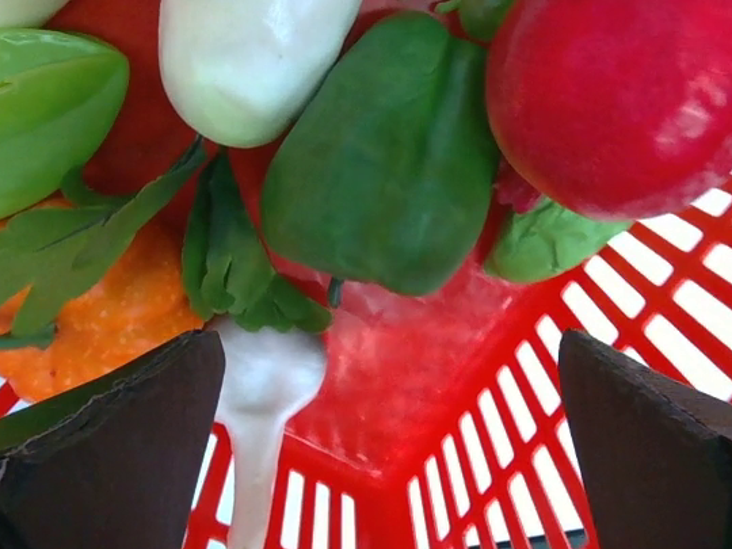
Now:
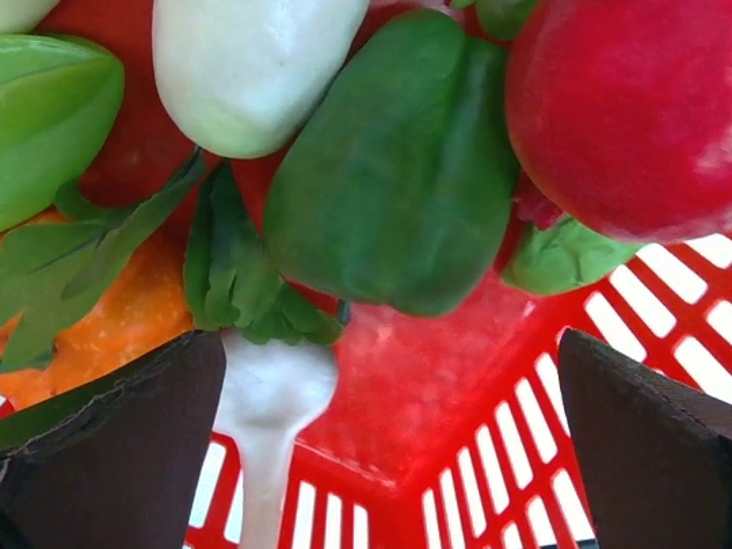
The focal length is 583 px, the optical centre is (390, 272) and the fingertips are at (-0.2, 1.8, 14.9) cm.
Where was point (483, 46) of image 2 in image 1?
[465, 45]
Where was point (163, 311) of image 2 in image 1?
[161, 293]
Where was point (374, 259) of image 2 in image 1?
[365, 238]
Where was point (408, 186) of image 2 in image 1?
[397, 170]
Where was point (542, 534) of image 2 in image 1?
[525, 522]
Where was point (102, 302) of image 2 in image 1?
[103, 283]
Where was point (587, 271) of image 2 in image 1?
[563, 258]
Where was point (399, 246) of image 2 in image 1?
[388, 226]
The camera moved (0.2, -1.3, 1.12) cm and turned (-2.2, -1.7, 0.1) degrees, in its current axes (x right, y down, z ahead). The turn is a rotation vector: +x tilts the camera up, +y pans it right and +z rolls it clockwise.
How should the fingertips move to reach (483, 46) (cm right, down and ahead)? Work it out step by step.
In image 1: (465, 45)
Lens distortion: small
Without the rotation = (465, 45) rotated by (2.2, 1.7, -0.1) degrees = (484, 18)
Disparity in y = 18 - 46 = -28 px
Pixels from centre = 18 - 272 = -254 px
Depth = (focal length * move down - pixels from centre * move ahead) / disparity = (583 * (-1.3) - (-254) * 1.12) / (-28) = (-757.9 - (-284.48)) / (-28) = -473.42 / (-28) = 16.9 cm
Right of the camera = (x - centre x) * depth / focal length = (483 - 390) * 16.9 / 583 = 2.7 cm
Down from the camera = (y - centre y) * depth / focal length = (46 - 272) * 16.9 / 583 = -6.6 cm
From the fingertips = (right, down, depth) - fingertips = (2.7, -6.6, 16.9) - (-0.2, 1.8, 14.9) = (2.9, -8.4, 2.0) cm
Between the fingers? no
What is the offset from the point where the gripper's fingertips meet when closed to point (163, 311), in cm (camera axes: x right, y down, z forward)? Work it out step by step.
In image 1: (161, 293)
Lens distortion: small
Without the rotation = (161, 293) rotated by (2.2, 1.7, -0.1) degrees = (181, 271)
Disparity in y = 271 - 311 = -40 px
Pixels from centre = 271 - 272 = -1 px
Depth = (focal length * move down - pixels from centre * move ahead) / disparity = (583 * (-1.3) - (-1) * 1.12) / (-40) = (-757.9 - (-1.12)) / (-40) = -756.78 / (-40) = 18.9 cm
Right of the camera = (x - centre x) * depth / focal length = (163 - 390) * 18.9 / 583 = -7.4 cm
Down from the camera = (y - centre y) * depth / focal length = (311 - 272) * 18.9 / 583 = 1.3 cm
From the fingertips = (right, down, depth) - fingertips = (-7.4, 1.3, 18.9) - (-0.2, 1.8, 14.9) = (-7.2, -0.5, 4.0) cm
Between the fingers? no
